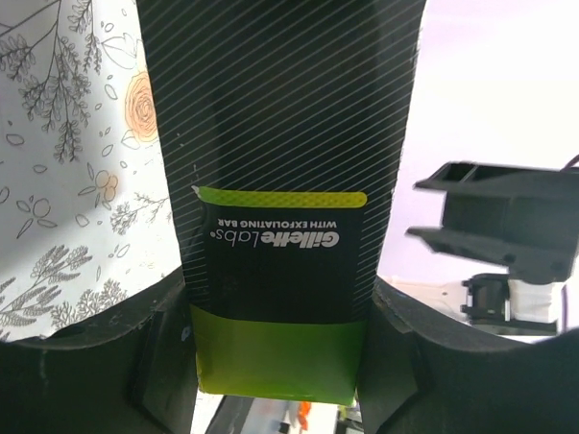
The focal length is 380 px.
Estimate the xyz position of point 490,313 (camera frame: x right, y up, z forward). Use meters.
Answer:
(0.330, -0.159, 0.623)

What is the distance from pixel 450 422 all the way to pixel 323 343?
4.8 centimetres

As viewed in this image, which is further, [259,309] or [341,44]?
[259,309]

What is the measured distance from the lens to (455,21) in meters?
0.801

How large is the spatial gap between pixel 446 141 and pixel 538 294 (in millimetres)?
468

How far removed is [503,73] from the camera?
815mm

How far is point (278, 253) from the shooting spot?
91mm

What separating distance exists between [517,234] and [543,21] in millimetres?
699

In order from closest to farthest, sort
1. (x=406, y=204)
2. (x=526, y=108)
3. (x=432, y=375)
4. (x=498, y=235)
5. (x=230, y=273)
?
(x=432, y=375), (x=230, y=273), (x=498, y=235), (x=526, y=108), (x=406, y=204)

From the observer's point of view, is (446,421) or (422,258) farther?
(422,258)

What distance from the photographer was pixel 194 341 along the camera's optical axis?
0.380ft

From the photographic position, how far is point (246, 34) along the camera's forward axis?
66 mm

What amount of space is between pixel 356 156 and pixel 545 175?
269mm

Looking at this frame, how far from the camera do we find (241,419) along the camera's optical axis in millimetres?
542

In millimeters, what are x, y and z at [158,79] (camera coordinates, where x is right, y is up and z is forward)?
(-25, 26, 71)

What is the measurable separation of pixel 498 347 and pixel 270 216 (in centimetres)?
5.0

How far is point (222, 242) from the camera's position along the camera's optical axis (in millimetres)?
90

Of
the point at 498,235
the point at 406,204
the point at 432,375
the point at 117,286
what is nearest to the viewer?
the point at 432,375

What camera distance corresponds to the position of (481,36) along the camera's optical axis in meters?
0.800

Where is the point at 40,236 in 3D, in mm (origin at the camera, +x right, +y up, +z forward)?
(-102, -8, 150)

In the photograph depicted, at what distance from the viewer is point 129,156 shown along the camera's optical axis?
0.653 ft

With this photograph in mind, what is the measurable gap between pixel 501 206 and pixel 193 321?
0.945ft
